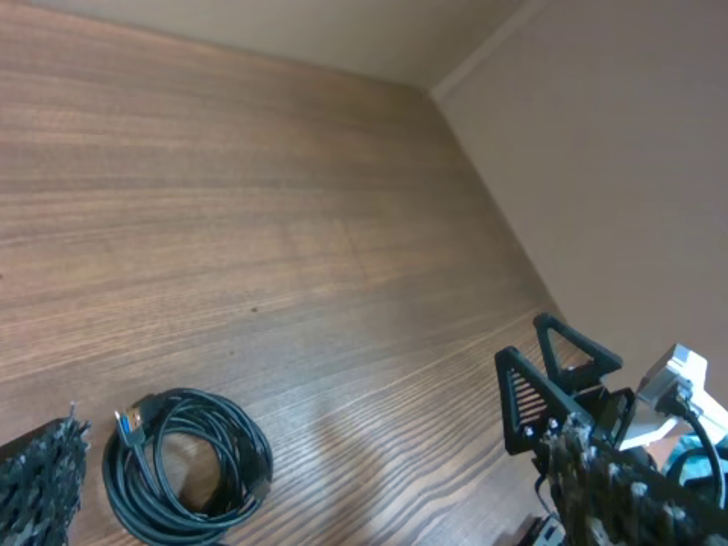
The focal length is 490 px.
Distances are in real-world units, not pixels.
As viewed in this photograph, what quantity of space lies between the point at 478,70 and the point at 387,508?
2.733 feet

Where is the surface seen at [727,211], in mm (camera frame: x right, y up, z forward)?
(552, 94, 792)

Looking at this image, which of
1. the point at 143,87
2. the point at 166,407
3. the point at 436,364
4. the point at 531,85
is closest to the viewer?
the point at 166,407

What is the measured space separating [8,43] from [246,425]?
0.428 metres

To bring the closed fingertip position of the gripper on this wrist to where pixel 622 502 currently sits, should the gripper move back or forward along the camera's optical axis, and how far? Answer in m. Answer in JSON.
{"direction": "back", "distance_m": 0.017}

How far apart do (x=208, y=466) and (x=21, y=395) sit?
148mm

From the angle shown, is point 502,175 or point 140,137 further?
point 502,175

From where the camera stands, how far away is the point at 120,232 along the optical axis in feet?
1.410

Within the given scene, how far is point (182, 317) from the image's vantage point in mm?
433

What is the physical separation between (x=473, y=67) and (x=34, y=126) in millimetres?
819

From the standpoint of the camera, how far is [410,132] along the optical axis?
91.3 centimetres

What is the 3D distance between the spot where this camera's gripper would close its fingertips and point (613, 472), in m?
0.050

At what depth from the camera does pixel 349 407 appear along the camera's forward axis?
513mm

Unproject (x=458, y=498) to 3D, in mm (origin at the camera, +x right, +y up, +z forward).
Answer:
(105, -252, 557)

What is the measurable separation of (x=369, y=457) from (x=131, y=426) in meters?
0.251

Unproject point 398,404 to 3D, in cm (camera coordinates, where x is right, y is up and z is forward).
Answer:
(3.8, -14.9, 56.3)

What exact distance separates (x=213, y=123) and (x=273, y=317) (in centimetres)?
25.4

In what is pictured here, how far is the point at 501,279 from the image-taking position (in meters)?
0.872

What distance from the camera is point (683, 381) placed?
14.20 inches

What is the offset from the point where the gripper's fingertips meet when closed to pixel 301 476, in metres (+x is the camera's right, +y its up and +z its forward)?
(-0.048, -0.149, 0.343)

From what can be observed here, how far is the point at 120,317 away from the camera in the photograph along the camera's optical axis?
39.4 centimetres

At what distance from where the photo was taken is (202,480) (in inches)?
14.89

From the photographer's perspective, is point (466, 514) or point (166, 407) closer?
point (166, 407)

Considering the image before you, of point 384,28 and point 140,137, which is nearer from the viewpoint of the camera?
point 140,137

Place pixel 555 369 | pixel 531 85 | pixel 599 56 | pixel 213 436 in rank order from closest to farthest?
pixel 213 436
pixel 555 369
pixel 599 56
pixel 531 85

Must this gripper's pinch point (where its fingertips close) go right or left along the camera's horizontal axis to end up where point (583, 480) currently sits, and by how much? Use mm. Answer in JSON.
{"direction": "right", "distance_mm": 47}

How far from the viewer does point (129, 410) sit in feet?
1.193
